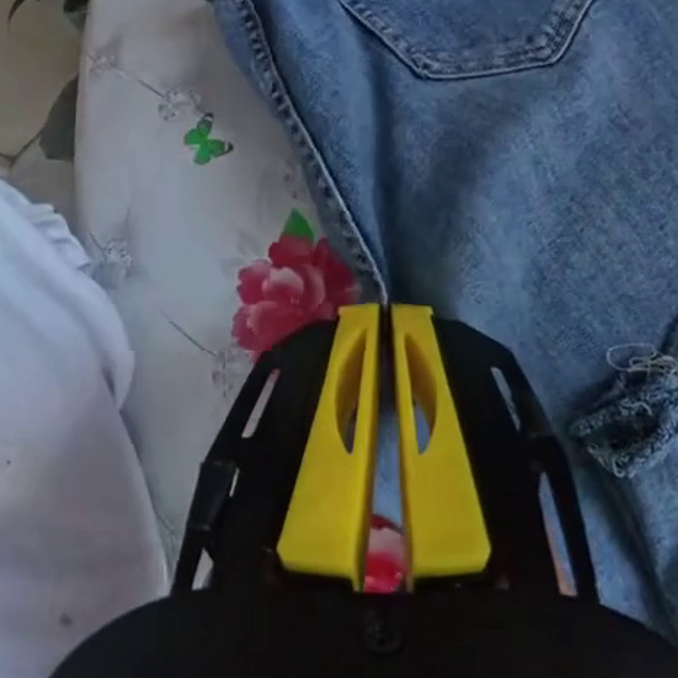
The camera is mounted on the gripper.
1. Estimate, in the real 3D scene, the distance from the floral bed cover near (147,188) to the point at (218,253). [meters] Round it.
Around 0.11 m
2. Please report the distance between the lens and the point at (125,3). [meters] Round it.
Around 0.37 m
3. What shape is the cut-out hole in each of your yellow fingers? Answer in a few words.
A long, pointed oval
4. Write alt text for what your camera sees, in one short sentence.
A gripper with yellow fingers reaches the edge of blue denim clothing lying on a pale floral cloth.
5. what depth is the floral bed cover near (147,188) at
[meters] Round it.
Around 0.33 m
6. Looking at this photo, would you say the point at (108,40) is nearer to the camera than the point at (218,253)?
No
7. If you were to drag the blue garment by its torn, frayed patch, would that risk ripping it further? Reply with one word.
Yes
